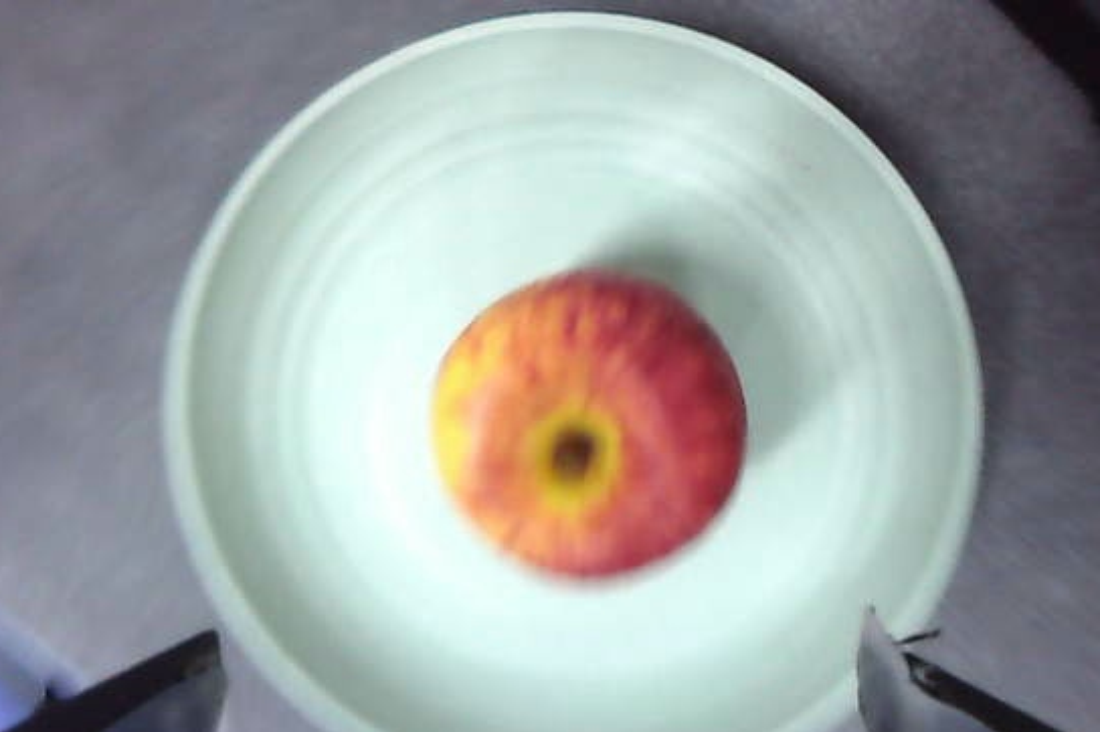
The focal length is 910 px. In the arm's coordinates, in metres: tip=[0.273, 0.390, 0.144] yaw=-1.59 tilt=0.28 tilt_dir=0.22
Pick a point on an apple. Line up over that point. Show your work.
Apple: at (587, 399)
Where the gripper would land: (569, 573)
Offset right in the image ≈ 0.003 m
Offset up in the image ≈ 0.038 m
Image right, in the arm's axes = (cos(yaw), sin(yaw)) = (cos(-1.59), sin(-1.59)) = (-0.019, -1.000)
Image up, in the arm's axes = (-sin(yaw), cos(yaw)) = (1.000, -0.019)
Move = offset right × image right + offset up × image up = 0.003 × (-0.019, -1.000) + 0.038 × (1.000, -0.019) = (0.038, -0.004) m
Target = tip + move = (0.273, 0.390) + (0.038, -0.004) = (0.311, 0.386) m
Distance to move = √(0.038² + (-0.004)²) = 0.038 m
Already lined up (within 0.02 m)? 0.038 ≥ 0.02, so no
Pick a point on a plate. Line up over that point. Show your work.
Plate: at (516, 150)
Where the gripper would land: (569, 573)
Offset right in the image ≈ -0.017 m
Offset up in the image ≈ 0.101 m
Image right, in the arm's axes = (cos(yaw), sin(yaw)) = (cos(-1.59), sin(-1.59)) = (-0.019, -1.000)
Image up, in the arm's axes = (-sin(yaw), cos(yaw)) = (1.000, -0.019)
Move = offset right × image right + offset up × image up = -0.017 × (-0.019, -1.000) + 0.101 × (1.000, -0.019) = (0.101, 0.015) m
Target = tip + move = (0.273, 0.390) + (0.101, 0.015) = (0.374, 0.405) m
Distance to move = √(0.101² + 0.015²) = 0.102 m
Already lined up (within 0.02 m)? 0.102 ≥ 0.02, so no
